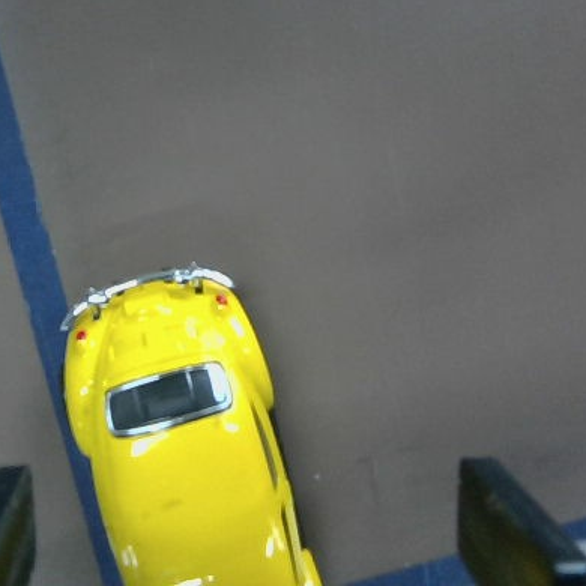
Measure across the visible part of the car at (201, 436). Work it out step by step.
Actual span ≈ 4.1 cm
Endpoints: (90, 464), (271, 420)
Span in the image = √((271 − 90)² + (464 − 420)²) = 186 px
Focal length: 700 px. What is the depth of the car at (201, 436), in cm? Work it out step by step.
Depth = focal length × actual span ÷ span in the image = 700 × 4.1 ÷ 186 = 15.4 cm
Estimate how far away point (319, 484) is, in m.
0.183
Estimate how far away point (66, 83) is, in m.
0.172
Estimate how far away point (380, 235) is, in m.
0.178
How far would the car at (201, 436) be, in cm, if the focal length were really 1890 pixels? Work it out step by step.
Depth = focal length × actual span ÷ span in the image = 1890 × 4.1 ÷ 186 = 41.7 cm
